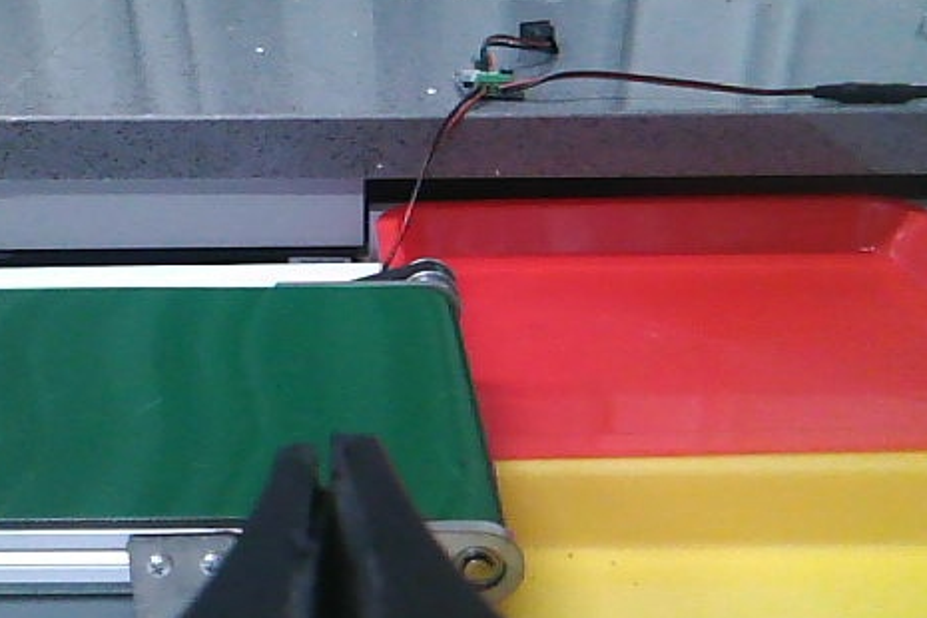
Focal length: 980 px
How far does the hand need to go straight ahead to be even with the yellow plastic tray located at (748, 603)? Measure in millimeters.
182 millimeters

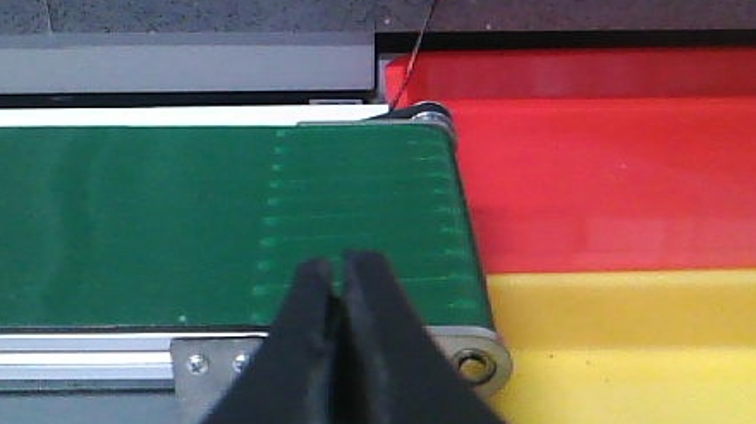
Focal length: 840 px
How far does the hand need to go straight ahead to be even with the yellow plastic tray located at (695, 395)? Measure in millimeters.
183 millimeters

